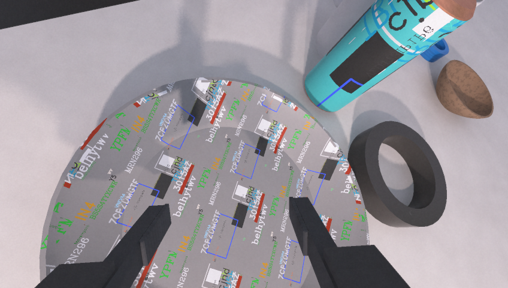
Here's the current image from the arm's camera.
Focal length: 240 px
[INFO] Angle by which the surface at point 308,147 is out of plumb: 54 degrees
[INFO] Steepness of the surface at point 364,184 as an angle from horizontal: 90 degrees
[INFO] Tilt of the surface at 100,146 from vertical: 47 degrees
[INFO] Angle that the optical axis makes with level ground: 61 degrees
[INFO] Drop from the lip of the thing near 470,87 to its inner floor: 22 mm
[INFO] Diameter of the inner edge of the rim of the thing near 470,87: 88 mm
